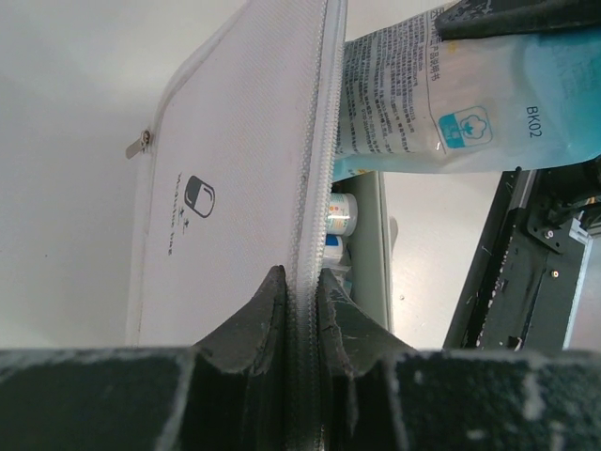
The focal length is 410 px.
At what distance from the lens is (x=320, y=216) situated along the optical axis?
5.11 inches

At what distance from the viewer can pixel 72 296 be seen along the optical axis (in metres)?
0.37

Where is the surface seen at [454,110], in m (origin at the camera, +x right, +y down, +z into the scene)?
(0.056, -0.042, 0.146)

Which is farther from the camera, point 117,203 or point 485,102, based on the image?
point 117,203

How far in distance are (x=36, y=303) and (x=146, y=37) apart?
0.30 metres

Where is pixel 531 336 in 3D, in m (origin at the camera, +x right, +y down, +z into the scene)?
(0.290, 0.139, 0.497)

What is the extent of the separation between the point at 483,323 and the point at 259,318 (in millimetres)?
464

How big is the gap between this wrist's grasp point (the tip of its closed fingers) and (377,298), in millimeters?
256

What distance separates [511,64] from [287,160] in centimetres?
8.3

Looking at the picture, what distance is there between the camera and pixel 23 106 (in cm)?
39.6

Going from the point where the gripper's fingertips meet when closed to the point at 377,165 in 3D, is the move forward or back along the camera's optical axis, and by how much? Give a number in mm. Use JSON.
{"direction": "forward", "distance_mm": 32}

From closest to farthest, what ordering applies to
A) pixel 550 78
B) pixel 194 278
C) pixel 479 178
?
pixel 550 78 → pixel 194 278 → pixel 479 178

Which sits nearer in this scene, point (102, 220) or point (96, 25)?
point (102, 220)

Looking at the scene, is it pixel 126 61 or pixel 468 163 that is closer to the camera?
pixel 468 163

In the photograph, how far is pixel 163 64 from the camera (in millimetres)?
448

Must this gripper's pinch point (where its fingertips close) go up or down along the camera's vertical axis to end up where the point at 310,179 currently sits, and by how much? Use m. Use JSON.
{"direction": "up", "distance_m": 0.034}

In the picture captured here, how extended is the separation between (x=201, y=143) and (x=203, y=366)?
0.702ft

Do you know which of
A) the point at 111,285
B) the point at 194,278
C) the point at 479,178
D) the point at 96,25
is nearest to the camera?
the point at 194,278

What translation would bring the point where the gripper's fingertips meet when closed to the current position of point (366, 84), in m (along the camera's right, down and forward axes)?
(0.027, -0.078, 0.020)

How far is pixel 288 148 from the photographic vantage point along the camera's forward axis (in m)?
0.15

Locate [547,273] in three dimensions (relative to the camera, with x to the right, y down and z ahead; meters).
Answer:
(0.328, 0.064, 0.527)

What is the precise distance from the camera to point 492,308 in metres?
0.49

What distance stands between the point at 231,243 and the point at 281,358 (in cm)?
9.1

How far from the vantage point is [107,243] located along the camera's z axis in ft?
1.26

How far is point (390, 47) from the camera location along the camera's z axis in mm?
169

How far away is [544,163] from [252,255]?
0.11 meters

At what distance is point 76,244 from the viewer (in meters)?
0.38
